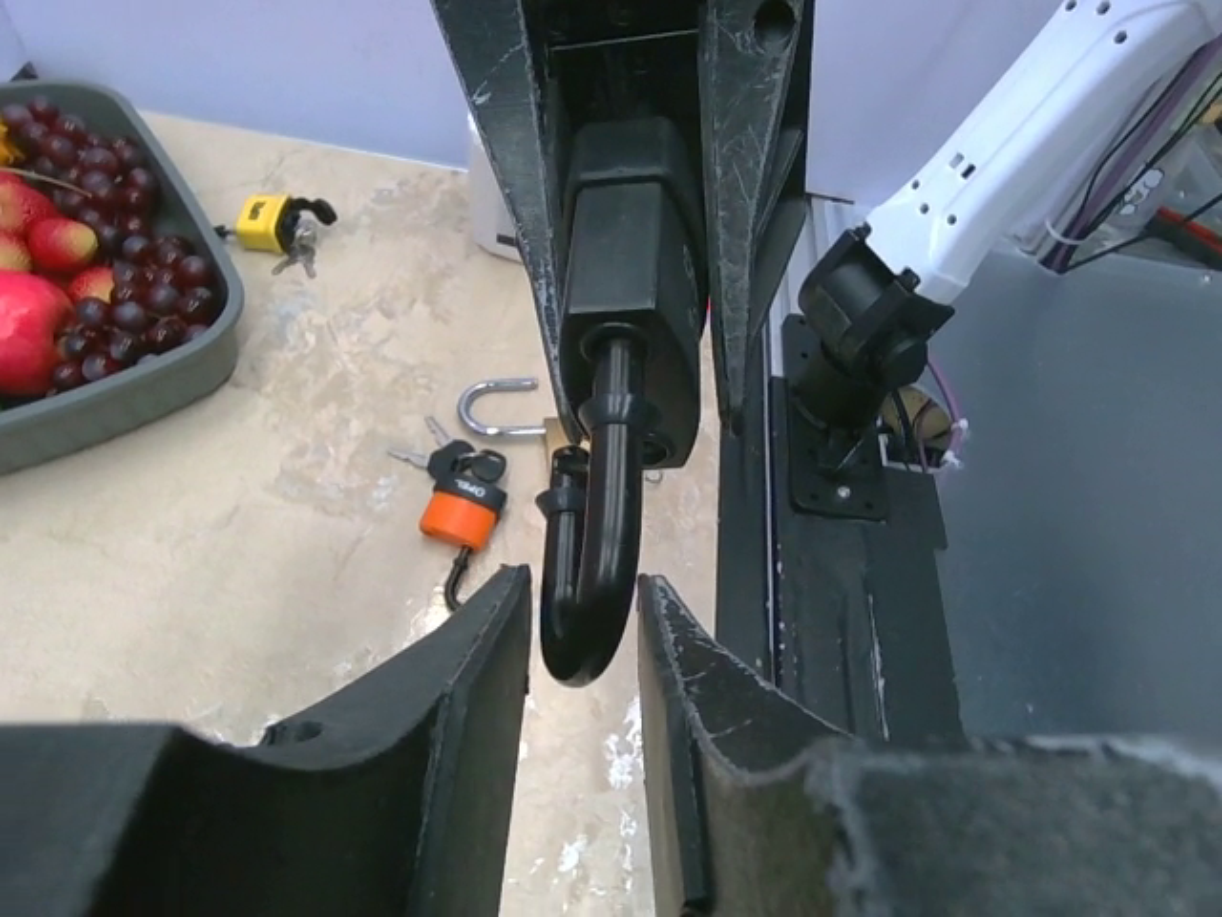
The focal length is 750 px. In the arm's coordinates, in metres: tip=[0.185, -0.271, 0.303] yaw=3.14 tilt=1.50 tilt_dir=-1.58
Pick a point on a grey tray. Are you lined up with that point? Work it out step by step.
Grey tray: at (48, 428)
Spot straight below the gripper: (582, 587)
Gap right in the image: about -0.302 m
Gap up in the image: about 0.213 m
Image right, in the arm's axes = (cos(yaw), sin(yaw)) = (cos(3.14), sin(3.14)) = (-1.000, 0.002)
Image up, in the arm's axes = (-sin(yaw), cos(yaw)) = (-0.002, -1.000)
Move = gap right * image right + gap up * image up = -0.302 * (-1.000, 0.002) + 0.213 * (-0.002, -1.000) = (0.302, -0.214) m
Goal = tip + move = (0.185, -0.271) + (0.302, -0.214) = (0.487, -0.485) m
Distance to move = sqrt(0.302^2 + (-0.214)^2) = 0.370 m
Lined up (within 0.02 m)? 0.370 >= 0.02, so no
